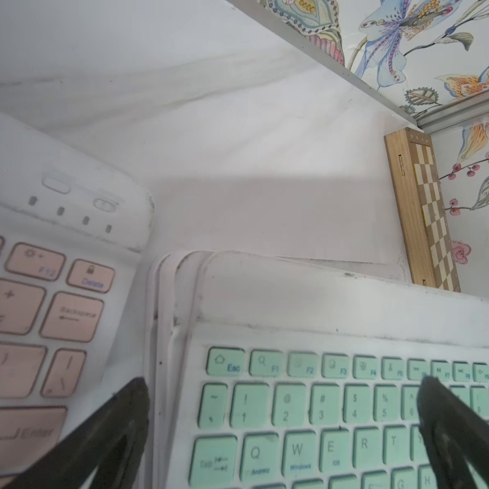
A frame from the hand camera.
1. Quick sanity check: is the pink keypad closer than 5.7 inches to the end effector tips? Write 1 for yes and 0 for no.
1
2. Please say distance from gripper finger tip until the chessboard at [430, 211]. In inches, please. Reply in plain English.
My estimate: 13.9 inches.
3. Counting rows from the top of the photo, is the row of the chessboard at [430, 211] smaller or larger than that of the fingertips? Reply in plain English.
The row number is smaller for the chessboard at [430, 211].
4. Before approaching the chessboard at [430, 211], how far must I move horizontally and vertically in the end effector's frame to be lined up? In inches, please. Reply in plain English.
It's 7.8 inches to the right and 2.0 inches down in the gripper's frame.
